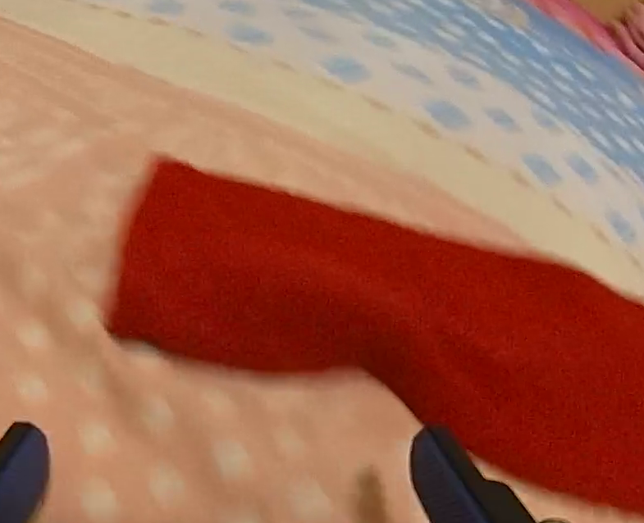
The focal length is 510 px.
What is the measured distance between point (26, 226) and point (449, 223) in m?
0.175

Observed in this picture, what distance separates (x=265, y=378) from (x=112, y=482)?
5.2cm

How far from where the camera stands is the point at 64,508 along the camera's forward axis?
97 mm

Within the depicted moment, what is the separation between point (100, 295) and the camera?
0.462 ft

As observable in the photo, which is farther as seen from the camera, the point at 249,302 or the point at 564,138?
the point at 564,138

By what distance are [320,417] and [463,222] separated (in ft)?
0.428

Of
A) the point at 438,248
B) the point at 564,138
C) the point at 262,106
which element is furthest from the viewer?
the point at 564,138

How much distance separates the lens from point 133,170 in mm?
185

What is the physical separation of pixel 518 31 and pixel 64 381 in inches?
29.89

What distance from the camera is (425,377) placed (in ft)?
0.507

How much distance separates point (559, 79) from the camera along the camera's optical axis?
0.534m

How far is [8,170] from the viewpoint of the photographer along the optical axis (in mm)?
164

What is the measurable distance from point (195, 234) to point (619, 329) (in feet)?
0.653

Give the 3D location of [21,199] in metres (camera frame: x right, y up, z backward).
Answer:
(-0.106, 0.024, -0.156)

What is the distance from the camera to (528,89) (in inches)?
17.20

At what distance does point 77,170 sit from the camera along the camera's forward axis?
17.5 cm

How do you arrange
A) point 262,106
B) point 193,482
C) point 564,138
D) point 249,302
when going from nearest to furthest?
point 193,482 → point 249,302 → point 262,106 → point 564,138

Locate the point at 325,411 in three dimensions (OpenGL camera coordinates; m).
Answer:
(0.002, -0.042, -0.139)

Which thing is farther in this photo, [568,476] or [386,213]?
[386,213]

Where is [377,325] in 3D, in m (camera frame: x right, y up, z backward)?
(0.018, -0.020, -0.157)

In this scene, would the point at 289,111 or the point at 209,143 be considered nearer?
the point at 209,143

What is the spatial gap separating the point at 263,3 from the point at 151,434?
0.371 metres

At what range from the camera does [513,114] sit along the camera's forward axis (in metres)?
0.362
